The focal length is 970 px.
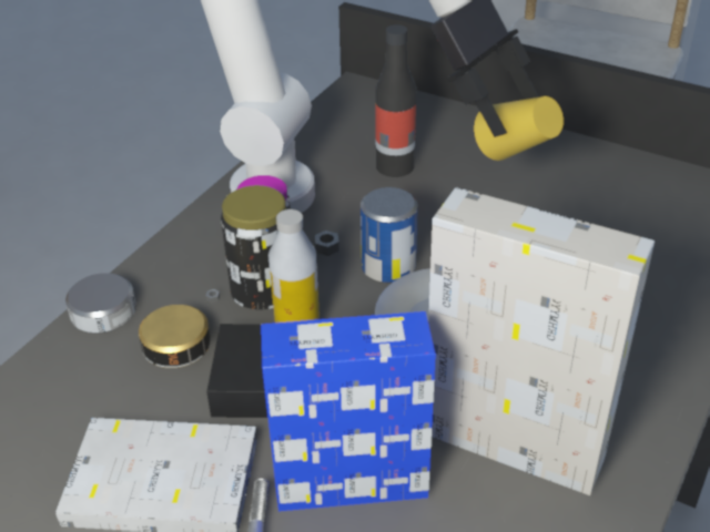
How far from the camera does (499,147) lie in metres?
1.238

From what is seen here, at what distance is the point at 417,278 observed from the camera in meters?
1.286

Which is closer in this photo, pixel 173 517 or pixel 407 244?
pixel 173 517

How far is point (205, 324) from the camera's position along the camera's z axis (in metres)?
1.201

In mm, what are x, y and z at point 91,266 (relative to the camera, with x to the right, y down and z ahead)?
(-690, 1, 2552)

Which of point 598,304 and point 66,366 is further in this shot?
point 66,366

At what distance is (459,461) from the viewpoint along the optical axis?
1073 mm

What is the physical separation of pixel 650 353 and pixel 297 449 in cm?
48.5

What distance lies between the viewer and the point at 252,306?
125.8 centimetres

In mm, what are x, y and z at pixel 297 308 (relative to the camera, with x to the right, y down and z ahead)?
(-69, 52, 1176)

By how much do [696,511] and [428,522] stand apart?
1.122 meters

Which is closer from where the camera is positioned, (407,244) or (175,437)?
(175,437)

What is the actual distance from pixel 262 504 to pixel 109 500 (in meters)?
0.159

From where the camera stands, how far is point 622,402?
3.724 ft

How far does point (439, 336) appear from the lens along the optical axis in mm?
997

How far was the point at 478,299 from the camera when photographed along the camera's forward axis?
0.941m

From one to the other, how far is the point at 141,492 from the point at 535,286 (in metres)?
0.463
